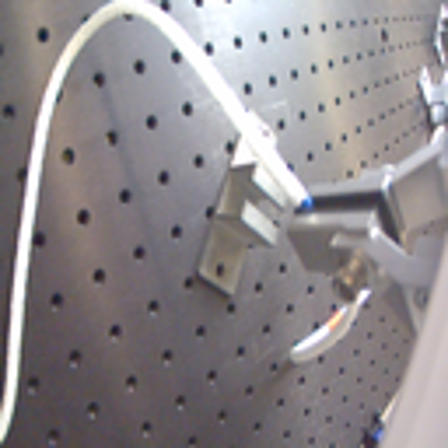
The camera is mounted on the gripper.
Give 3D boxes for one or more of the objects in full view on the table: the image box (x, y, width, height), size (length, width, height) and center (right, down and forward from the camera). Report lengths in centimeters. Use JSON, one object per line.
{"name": "metal bracket", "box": [200, 140, 87, 154], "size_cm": [7.0, 3.1, 2.8], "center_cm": [1.4, -0.2, 22.3]}

